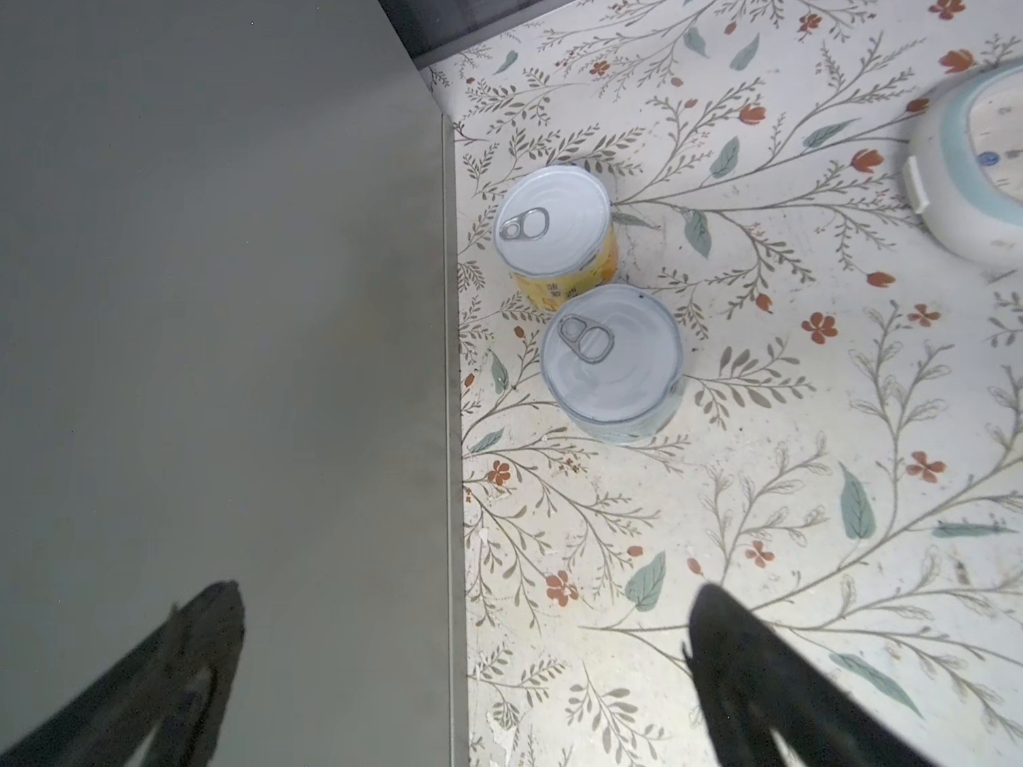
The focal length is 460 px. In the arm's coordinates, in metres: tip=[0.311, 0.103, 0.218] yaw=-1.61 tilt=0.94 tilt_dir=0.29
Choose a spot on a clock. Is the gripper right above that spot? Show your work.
Clock: pixel (998, 176)
Spot straight below the gripper: (604, 573)
Gap right in the picture ≈ 0.217 m
Gap up in the picture ≈ 0.170 m
Picture right, in the arm's axes = (cos(yaw), sin(yaw)) = (cos(-1.61), sin(-1.61)) = (-0.039, -0.999)
Picture up, in the arm's axes = (-sin(yaw), cos(yaw)) = (0.999, -0.039)
Move = gap right × picture right + gap up × picture up = 0.217 × (-0.039, -0.999) + 0.170 × (0.999, -0.039) = (0.161, -0.223) m
New position = tip + move = (0.311, 0.103) + (0.161, -0.223) = (0.472, -0.120) m
Length of the move = √(0.161² + (-0.223)²) = 0.275 m
Lined up (within 0.02 m)? 0.275 ≥ 0.02, so no
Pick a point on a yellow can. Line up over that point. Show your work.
Yellow can: pixel (554, 232)
Spot straight below the gripper: (604, 573)
Gap right in the picture ≈ 0.001 m
Gap up in the picture ≈ 0.183 m
Picture right, in the arm's axes = (cos(yaw), sin(yaw)) = (cos(-1.61), sin(-1.61)) = (-0.039, -0.999)
Picture up, in the arm's axes = (-sin(yaw), cos(yaw)) = (0.999, -0.039)
Move = gap right × picture right + gap up × picture up = 0.001 × (-0.039, -0.999) + 0.183 × (0.999, -0.039) = (0.183, -0.008) m
New position = tip + move = (0.311, 0.103) + (0.183, -0.008) = (0.494, 0.095) m
Length of the move = √(0.183² + (-0.008)²) = 0.183 m
Lined up to begin with (within 0.02 m)? 0.183 ≥ 0.02, so no
